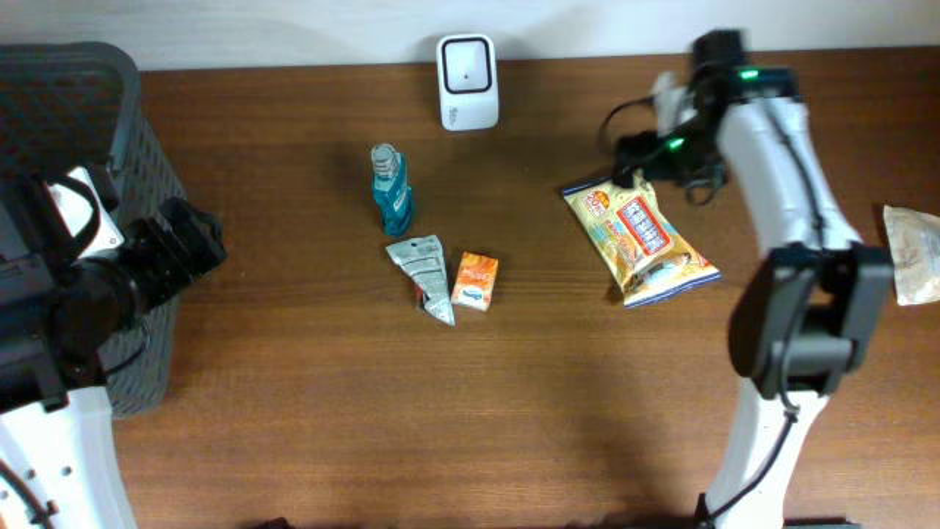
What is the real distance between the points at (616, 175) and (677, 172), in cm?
10.0
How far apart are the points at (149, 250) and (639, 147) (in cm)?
56.0
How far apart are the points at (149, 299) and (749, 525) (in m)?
0.59
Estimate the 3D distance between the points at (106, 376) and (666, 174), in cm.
63.3
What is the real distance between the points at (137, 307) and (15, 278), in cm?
10.8
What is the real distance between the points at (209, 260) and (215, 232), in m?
0.05
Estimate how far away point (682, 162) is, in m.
0.78
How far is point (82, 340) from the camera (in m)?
0.40
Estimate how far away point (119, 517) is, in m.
0.40
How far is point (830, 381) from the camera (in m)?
0.56
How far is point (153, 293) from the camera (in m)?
0.55
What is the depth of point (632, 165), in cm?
82.9
